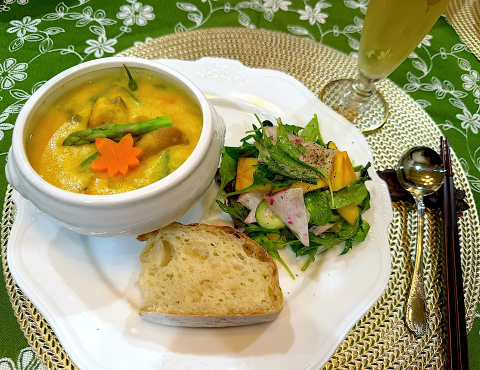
Question: What's the range from the camera to the asparagus spear at (116, 131), in centimeters?
Answer: 27.6 centimetres.

Question: Work out which of the glass foot at (355, 107) and the white ceramic soup bowl at (125, 204) is closer to the camera.
Answer: The white ceramic soup bowl.

Question: Between the asparagus spear at (116, 131) and the white ceramic soup bowl at (125, 204), what's the distance, in centimeters?
Answer: 5.7 centimetres.

Question: What distance separates the slice of crusty bread at (207, 277) from the camera, in centimeters?
Answer: 28.9 centimetres.

Question: In the actual world, the glass foot at (355, 107) is how far from the slice of crusty bread at (207, 277), in centimeters?
Answer: 23.2 centimetres.

Question: How far is pixel (303, 185) to the metal spoon at (419, 184), in centimeters?
Answer: 11.1 centimetres.

